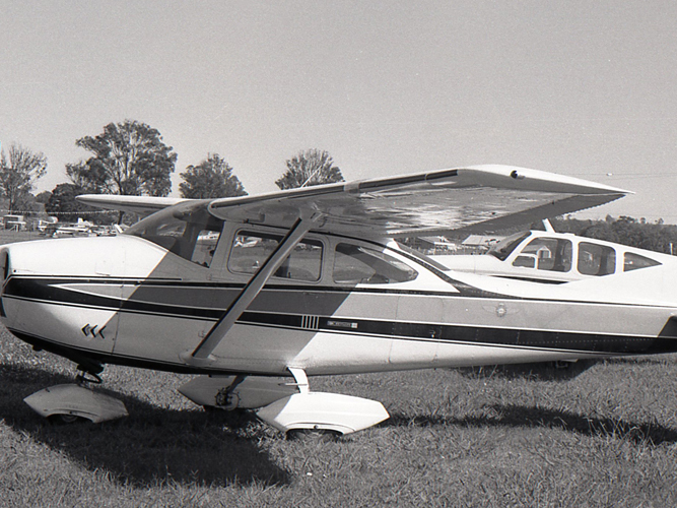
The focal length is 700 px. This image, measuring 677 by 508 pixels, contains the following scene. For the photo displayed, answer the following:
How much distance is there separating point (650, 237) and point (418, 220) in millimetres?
22159

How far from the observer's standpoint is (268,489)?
488 centimetres

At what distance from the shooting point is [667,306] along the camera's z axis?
6.70 meters

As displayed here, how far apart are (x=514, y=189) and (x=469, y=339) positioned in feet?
8.30

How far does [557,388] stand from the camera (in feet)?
28.5

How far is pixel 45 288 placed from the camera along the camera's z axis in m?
5.82

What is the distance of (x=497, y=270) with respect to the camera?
37.1 feet

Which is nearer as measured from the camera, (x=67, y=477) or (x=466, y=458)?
(x=67, y=477)

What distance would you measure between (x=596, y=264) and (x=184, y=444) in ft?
25.6

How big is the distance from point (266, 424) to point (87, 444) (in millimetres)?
1452

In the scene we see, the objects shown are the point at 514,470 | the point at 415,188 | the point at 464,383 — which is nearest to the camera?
the point at 415,188

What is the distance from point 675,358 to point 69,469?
10.8 m

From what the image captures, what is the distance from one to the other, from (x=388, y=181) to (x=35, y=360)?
627 centimetres

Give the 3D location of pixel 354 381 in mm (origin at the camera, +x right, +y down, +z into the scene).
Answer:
(213, 1637, 8927)

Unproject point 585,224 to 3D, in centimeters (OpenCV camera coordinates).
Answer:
(1037, -127, 2877)

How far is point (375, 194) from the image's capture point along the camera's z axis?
497cm

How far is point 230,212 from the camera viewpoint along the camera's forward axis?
5.92 meters

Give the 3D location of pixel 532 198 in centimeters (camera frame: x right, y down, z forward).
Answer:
(133, -38, 474)

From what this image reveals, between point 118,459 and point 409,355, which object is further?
point 409,355

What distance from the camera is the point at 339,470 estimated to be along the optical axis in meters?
5.33

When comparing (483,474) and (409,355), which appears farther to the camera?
(409,355)

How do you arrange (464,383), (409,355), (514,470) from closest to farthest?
(514,470), (409,355), (464,383)

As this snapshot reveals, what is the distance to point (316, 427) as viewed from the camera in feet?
19.0
